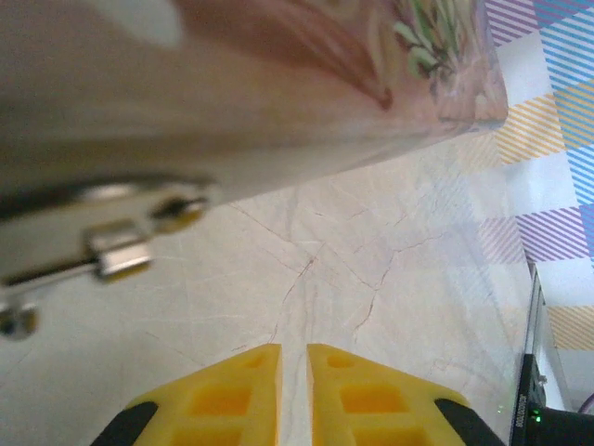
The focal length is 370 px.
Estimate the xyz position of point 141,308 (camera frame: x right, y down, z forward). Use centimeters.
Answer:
(-4.2, 2.3, 10.2)

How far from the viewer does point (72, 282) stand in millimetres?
90

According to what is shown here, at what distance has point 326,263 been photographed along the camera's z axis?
0.558 feet

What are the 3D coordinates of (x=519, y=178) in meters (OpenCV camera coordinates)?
(0.365, -0.073, 0.579)

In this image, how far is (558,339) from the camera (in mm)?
638

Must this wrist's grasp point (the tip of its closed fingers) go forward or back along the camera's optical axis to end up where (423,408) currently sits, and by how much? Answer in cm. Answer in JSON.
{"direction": "back", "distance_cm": 3.3}

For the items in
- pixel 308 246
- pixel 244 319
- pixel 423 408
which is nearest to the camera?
pixel 423 408

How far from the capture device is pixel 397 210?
23.8cm

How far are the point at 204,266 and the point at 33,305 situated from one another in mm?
48

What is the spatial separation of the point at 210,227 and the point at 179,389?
6.5 cm

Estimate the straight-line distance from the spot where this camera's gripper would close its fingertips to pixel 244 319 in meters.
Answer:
0.04

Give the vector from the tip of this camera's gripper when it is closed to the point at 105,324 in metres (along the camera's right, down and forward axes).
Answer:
(-0.049, -0.009, 0.001)

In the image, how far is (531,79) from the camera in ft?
1.71

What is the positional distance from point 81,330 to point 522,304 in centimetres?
54.1

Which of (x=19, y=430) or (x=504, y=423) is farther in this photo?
(x=504, y=423)

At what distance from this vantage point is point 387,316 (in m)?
0.20

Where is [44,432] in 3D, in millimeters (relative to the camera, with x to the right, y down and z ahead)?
(-56, 47, 81)

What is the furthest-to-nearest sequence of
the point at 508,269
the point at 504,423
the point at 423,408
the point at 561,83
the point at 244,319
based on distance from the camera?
1. the point at 561,83
2. the point at 508,269
3. the point at 504,423
4. the point at 244,319
5. the point at 423,408

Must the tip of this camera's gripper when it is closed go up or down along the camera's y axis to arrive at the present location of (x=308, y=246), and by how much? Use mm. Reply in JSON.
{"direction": "up", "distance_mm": 25}

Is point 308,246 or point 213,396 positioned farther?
point 308,246

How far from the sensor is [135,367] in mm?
98

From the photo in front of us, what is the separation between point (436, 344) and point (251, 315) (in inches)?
6.83

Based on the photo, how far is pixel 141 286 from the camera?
0.10m

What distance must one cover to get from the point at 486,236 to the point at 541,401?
0.716ft

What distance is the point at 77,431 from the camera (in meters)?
0.09

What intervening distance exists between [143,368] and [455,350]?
0.817ft

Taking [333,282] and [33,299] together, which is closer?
[33,299]
